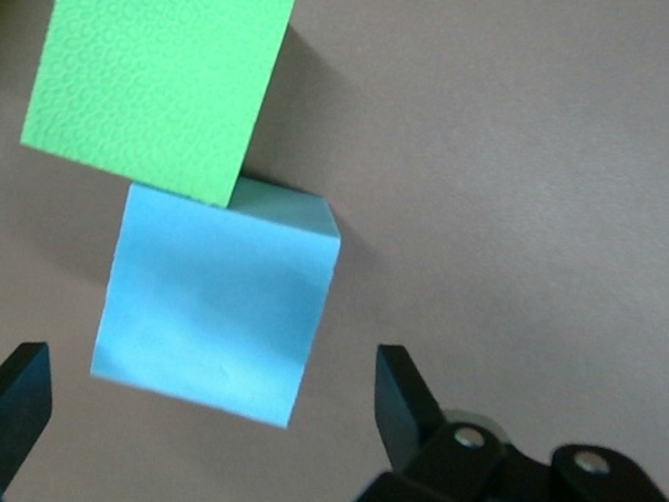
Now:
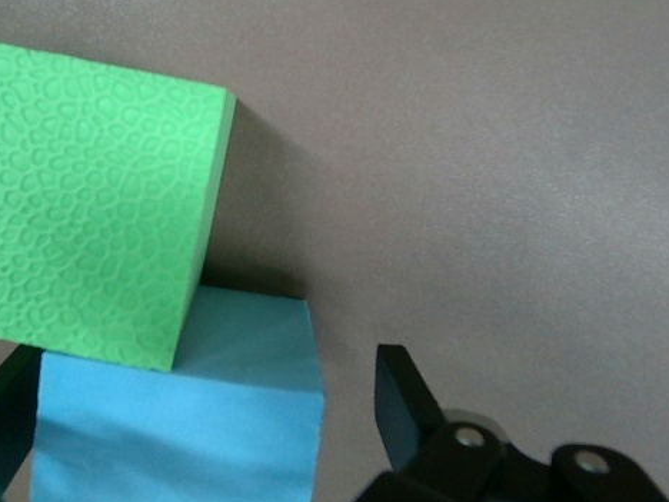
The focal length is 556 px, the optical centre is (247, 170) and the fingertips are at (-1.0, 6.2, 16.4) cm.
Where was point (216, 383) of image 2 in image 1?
[257, 221]
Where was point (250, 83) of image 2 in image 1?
[302, 10]
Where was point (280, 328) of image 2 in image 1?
[306, 207]
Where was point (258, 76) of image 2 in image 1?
[308, 6]
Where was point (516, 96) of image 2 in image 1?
[519, 47]
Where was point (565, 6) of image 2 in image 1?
out of view
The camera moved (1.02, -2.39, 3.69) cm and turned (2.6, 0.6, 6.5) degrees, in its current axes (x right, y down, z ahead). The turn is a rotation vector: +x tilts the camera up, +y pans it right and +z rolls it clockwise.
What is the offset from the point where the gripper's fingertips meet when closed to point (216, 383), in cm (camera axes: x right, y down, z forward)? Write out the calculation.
In image 1: (257, 221)
Lens distortion: small
Corrected for the turn = (257, 221) rotated by (-2.6, -0.6, -6.5) degrees = (258, 245)
Shift in y = 245 − 383 = -138 px
Pixels from centre = 245 − 170 = 75 px
Depth = (focal length × move down − pixels from centre × move ahead) ÷ shift = (556 × (-2.39) − 75 × 3.69) ÷ (-138) = (-1328.84 − 276.75) ÷ (-138) = -1605.59 ÷ (-138) = 11.6 cm
Right of the camera = (x − centre x) × depth ÷ focal length = (216 − 247) × 11.6 ÷ 556 = -0.6 cm
Down from the camera = (y − centre y) × depth ÷ focal length = (383 − 170) × 11.6 ÷ 556 = 4.4 cm
From the fingertips = (right, down, depth) − fingertips = (-0.6, 4.4, 11.6) − (-1.0, 6.2, 16.4) = (0.4, -1.8, -4.8) cm
Would the fingertips close on that exact spot? no
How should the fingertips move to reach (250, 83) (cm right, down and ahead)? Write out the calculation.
In image 1: (302, 10)
Lens distortion: small
Corrected for the turn = (302, 10) rotated by (-2.6, -0.6, -6.5) degrees = (279, 32)
Shift in y = 32 − 83 = -51 px
Pixels from centre = 32 − 170 = -138 px
Depth = (focal length × move down − pixels from centre × move ahead) ÷ shift = (556 × (-2.39) − (-138) × 3.69) ÷ (-51) = (-1328.84 − (-509.22)) ÷ (-51) = -819.62 ÷ (-51) = 16.1 cm
Right of the camera = (x − centre x) × depth ÷ focal length = (250 − 247) × 16.1 ÷ 556 = 0.1 cm
Down from the camera = (y − centre y) × depth ÷ focal length = (83 − 170) × 16.1 ÷ 556 = -2.5 cm
From the fingertips = (right, down, depth) − fingertips = (0.1, -2.5, 16.1) − (-1.0, 6.2, 16.4) = (1.1, -8.7, -0.3) cm
Would the fingertips close on that exact spot? no
